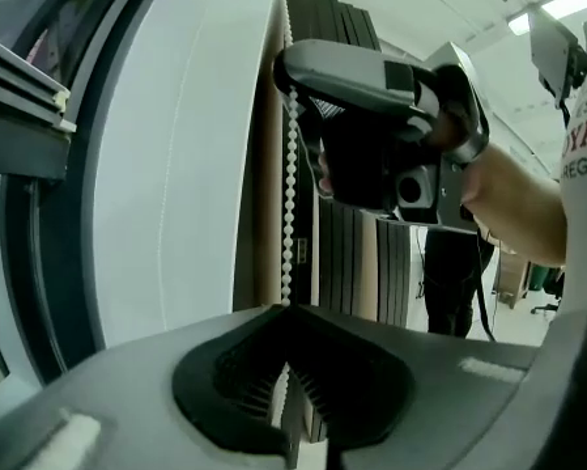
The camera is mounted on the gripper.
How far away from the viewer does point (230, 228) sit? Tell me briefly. Approximately 11.7 in.
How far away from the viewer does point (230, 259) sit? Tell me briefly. Approximately 12.0 in.
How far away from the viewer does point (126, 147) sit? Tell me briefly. Approximately 9.0 in.
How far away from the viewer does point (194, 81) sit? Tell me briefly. Approximately 9.4 in.
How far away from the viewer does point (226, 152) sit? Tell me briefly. Approximately 10.8 in.
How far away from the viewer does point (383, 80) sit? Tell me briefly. Approximately 3.2 in.
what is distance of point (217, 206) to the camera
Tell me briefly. Roughly 11.3 in from the viewpoint.
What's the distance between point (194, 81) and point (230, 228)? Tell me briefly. My estimate is 9.9 in.
